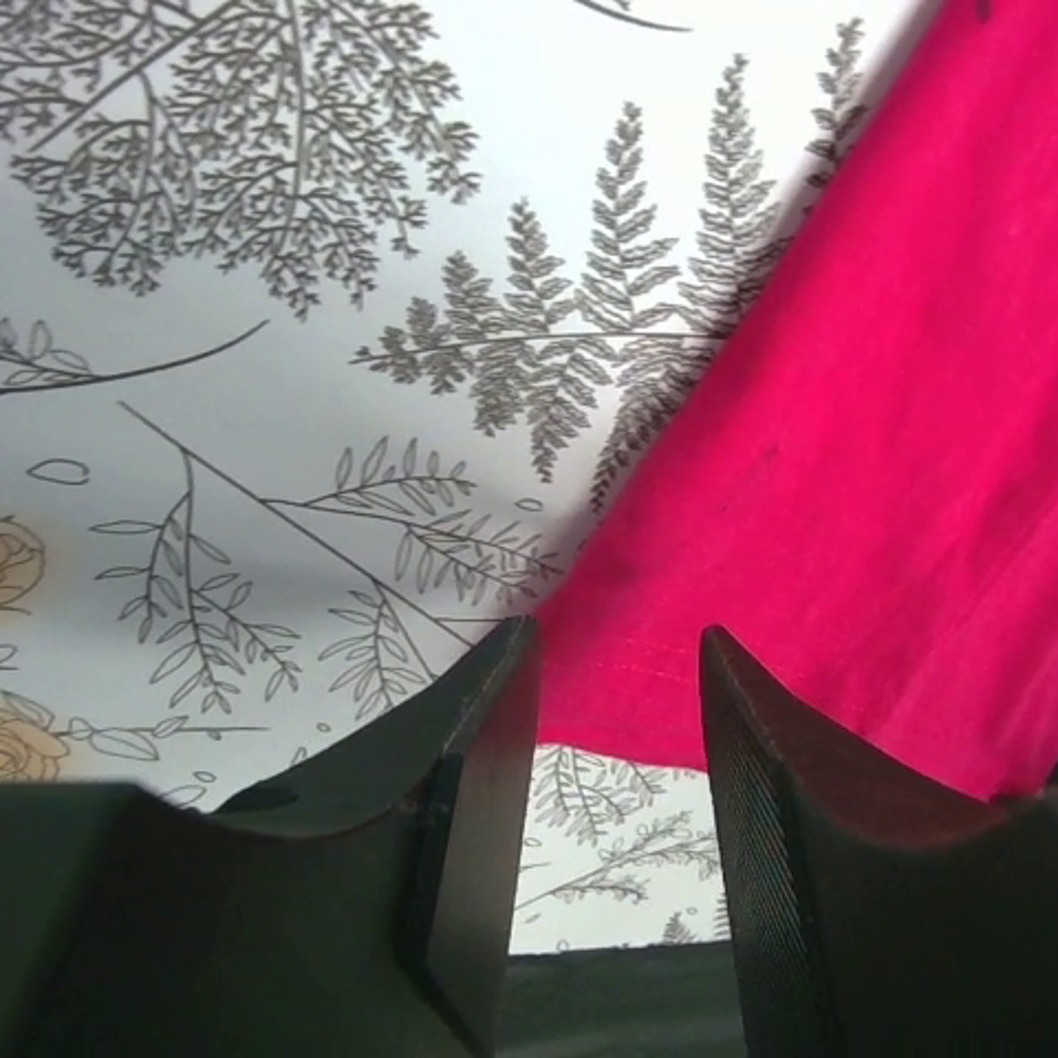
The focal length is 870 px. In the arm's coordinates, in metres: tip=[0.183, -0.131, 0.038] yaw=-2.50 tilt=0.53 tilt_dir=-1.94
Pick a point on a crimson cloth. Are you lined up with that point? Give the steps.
Crimson cloth: pixel (1021, 406)
Where the gripper would land: (571, 584)
Error right in the image ≈ 0.104 m
Error up in the image ≈ 0.017 m
Image right, in the arm's axes = (cos(yaw), sin(yaw)) = (cos(-2.50), sin(-2.50)) = (-0.801, -0.598)
Image up, in the arm's axes = (-sin(yaw), cos(yaw)) = (0.598, -0.801)
Move = error right × image right + error up × image up = 0.104 × (-0.801, -0.598) + 0.017 × (0.598, -0.801) = (-0.073, -0.076) m
Target = tip + move = (0.183, -0.131) + (-0.073, -0.076) = (0.110, -0.207) m
Distance to move = √((-0.073)² + (-0.076)²) = 0.105 m
Lined up (within 0.02 m)? 0.105 ≥ 0.02, so no
